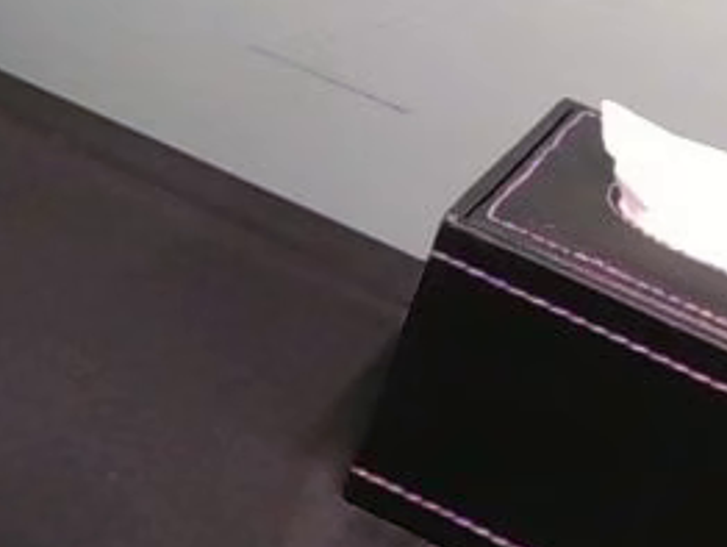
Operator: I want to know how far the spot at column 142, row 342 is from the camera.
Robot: 352 millimetres
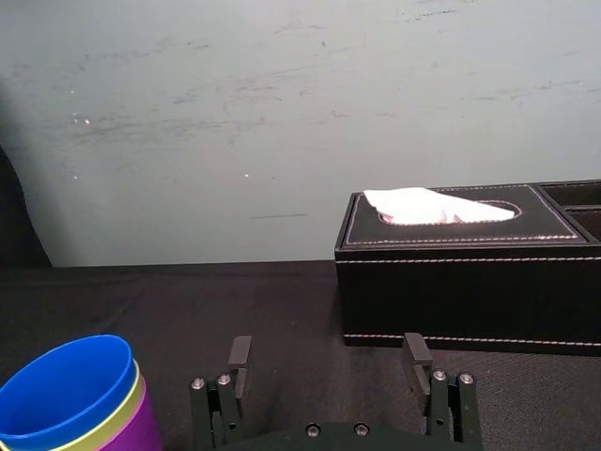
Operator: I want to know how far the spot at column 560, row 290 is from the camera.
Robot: 256 millimetres
